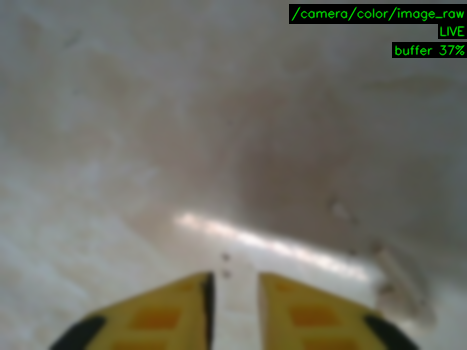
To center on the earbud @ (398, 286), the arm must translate right.
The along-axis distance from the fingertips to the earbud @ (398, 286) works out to 0.8 cm.
